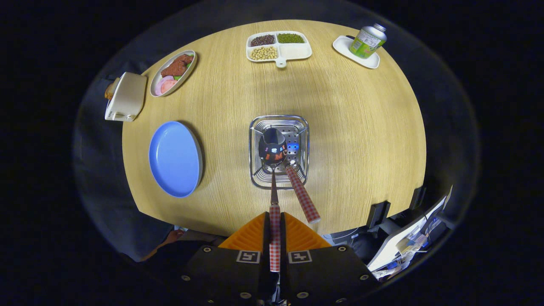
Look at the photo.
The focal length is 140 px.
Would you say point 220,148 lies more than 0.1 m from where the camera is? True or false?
true
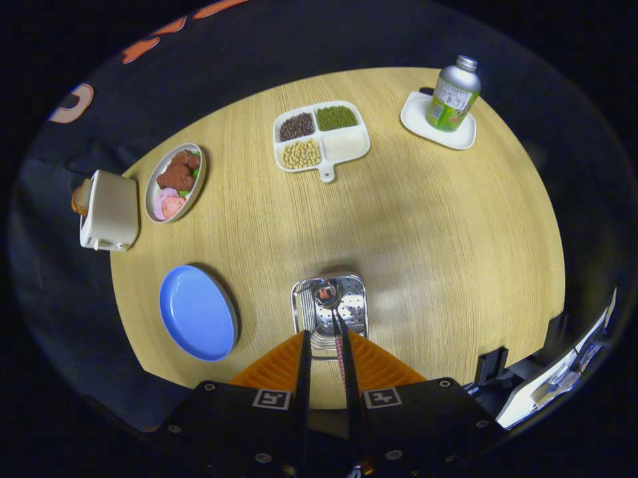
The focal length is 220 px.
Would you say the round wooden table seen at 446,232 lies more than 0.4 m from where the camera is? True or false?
false
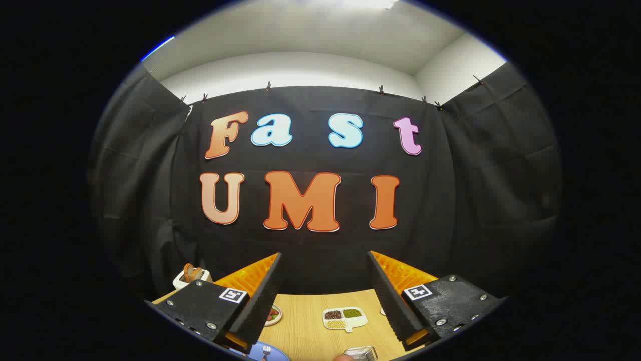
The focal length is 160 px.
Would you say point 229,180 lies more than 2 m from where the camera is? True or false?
false
